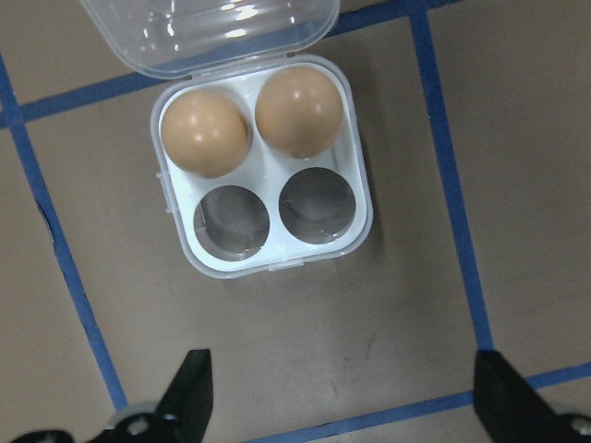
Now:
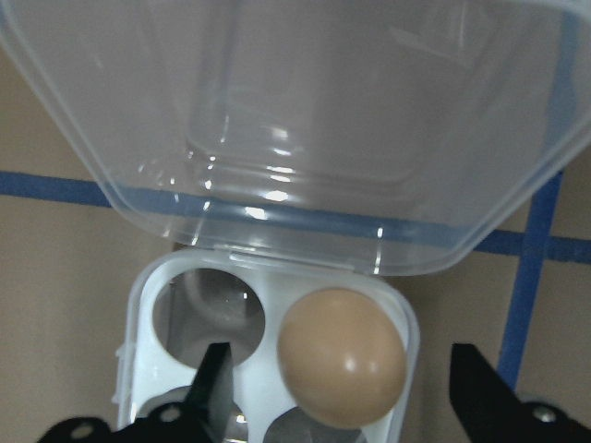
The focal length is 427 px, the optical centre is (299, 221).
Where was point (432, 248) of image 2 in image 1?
[345, 35]
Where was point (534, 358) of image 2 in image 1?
[450, 87]
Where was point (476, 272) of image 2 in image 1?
[384, 40]
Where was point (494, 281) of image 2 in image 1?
[399, 41]
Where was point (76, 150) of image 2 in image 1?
[75, 66]
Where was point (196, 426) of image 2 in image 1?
on the gripper
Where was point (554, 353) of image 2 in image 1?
[463, 78]
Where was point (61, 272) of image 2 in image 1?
[100, 159]
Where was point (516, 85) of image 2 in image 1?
out of view
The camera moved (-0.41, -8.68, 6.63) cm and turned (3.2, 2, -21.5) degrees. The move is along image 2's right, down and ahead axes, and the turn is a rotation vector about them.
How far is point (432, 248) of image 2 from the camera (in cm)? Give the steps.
Same point in image 1: (345, 35)
Lens distortion: small
Corrected for the turn = (345, 35) rotated by (-3.2, -2, 21.5) degrees = (388, 89)
Shift in y = 89 − 248 = -159 px
Pixels from centre = 89 − 221 = -132 px
Depth = (focal length × move down − pixels from centre × move ahead) / shift = (427 × (-8.68) − (-132) × 6.63) / (-159) = (-3706.36 − (-875.16)) / (-159) = -2831.2 / (-159) = 17.8 cm
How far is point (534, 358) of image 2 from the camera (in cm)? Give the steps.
Same point in image 1: (450, 87)
Lens distortion: small
Corrected for the turn = (450, 87) rotated by (-3.2, -2, 21.5) degrees = (465, 174)
Shift in y = 174 − 358 = -184 px
Pixels from centre = 174 − 221 = -47 px
Depth = (focal length × move down − pixels from centre × move ahead) / shift = (427 × (-8.68) − (-47) × 6.63) / (-184) = (-3706.36 − (-311.61)) / (-184) = -3394.75 / (-184) = 18.4 cm
